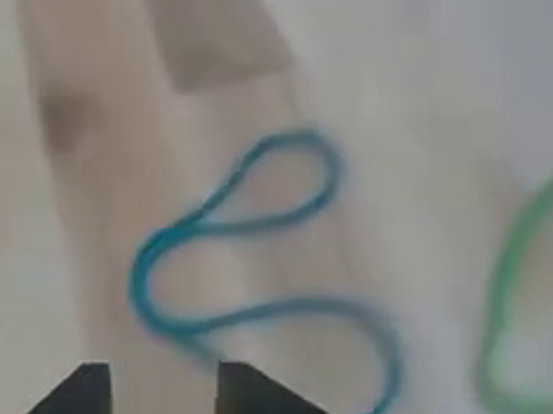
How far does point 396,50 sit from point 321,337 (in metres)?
0.099

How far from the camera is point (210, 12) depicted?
0.259 meters

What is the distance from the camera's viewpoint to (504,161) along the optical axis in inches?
9.50

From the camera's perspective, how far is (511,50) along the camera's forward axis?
10.27 inches

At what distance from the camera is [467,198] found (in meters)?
0.234

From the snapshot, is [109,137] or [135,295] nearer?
[135,295]

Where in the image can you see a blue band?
[142, 269]

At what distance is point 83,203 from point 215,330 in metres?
0.055

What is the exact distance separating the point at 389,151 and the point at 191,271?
69 mm

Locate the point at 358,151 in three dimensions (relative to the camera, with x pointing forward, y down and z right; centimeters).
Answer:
(23.8, -1.6, 2.2)

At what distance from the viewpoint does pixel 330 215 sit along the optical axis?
0.746 ft

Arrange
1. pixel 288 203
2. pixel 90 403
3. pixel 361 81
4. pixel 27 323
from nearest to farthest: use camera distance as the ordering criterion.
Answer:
pixel 90 403 → pixel 27 323 → pixel 288 203 → pixel 361 81

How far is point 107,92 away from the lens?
0.240 metres

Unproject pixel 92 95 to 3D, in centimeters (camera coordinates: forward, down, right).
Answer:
(24.0, -3.6, -5.8)

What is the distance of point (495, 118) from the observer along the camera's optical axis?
24.8cm

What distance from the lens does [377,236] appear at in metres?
0.226

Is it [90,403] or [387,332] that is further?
[387,332]

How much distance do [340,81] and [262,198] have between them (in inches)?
1.90
